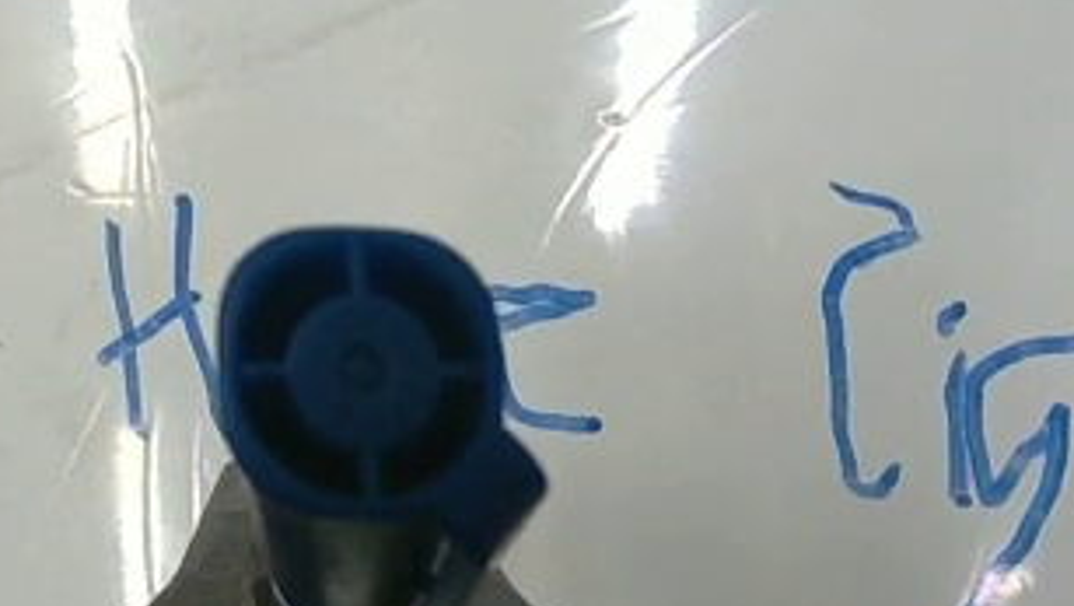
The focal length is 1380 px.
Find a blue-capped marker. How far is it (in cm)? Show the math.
Pixel: (365, 373)
Edge pixels: (247, 473), (505, 394)
Size in pixels = sqrt((505 - 247)^2 + (473 - 394)^2) = 270 px
Actual size ≈ 1.2 cm
Distance from the camera = focal length * actual size / size in pixels = 1380 * 1.2 / 270 = 6.1 cm
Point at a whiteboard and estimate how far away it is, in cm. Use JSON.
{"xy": [963, 229], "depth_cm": 19.9}
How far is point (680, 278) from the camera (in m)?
0.208
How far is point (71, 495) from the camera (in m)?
0.229
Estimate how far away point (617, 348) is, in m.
0.210
